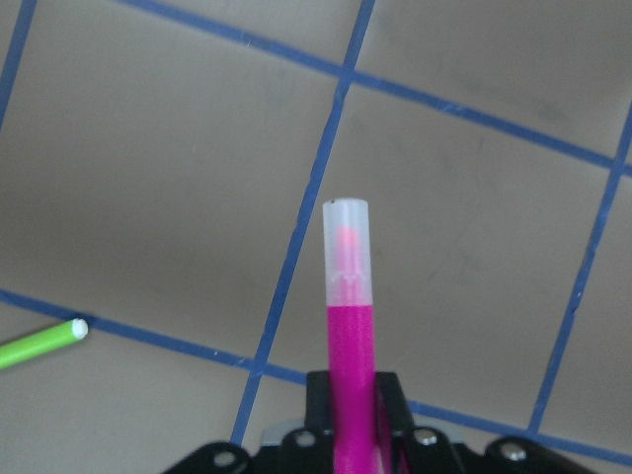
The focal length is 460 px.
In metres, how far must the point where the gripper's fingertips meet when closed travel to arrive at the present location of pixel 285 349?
0.21

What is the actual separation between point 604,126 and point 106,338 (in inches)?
17.16

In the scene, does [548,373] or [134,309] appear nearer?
[134,309]

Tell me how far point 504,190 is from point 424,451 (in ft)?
1.01

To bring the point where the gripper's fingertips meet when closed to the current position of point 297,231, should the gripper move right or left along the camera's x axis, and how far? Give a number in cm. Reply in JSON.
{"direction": "left", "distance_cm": 2.8}

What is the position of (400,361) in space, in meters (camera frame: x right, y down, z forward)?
(0.067, 0.102, 0.376)

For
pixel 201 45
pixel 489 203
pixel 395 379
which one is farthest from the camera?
pixel 489 203

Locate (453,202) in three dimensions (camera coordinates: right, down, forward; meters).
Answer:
(0.110, -0.028, 0.372)

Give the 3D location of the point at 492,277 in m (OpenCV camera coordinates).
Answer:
(0.143, 0.034, 0.378)

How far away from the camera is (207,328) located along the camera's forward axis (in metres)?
0.36

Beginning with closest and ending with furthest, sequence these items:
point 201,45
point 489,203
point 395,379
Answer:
1. point 395,379
2. point 201,45
3. point 489,203

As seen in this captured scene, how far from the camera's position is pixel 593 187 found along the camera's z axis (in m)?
0.38

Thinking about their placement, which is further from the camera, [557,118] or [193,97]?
[557,118]

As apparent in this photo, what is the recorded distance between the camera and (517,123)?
0.37 m

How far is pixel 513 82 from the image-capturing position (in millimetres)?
370

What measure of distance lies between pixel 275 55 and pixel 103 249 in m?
0.20

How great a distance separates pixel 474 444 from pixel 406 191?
0.725 feet

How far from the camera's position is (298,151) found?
0.36m

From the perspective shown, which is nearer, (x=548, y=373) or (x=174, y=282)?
(x=174, y=282)

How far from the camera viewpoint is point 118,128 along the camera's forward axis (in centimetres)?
34.7

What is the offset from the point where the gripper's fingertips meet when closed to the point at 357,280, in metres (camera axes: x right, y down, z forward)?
(0.002, -0.043, -0.005)

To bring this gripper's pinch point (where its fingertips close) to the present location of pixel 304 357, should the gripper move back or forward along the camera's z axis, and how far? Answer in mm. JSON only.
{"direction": "forward", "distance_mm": 209}

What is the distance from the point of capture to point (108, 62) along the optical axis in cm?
34.3

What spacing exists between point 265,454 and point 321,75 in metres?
0.30

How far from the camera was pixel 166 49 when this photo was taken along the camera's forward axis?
0.35m

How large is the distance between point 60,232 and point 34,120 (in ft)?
0.28

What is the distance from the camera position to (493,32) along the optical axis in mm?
366
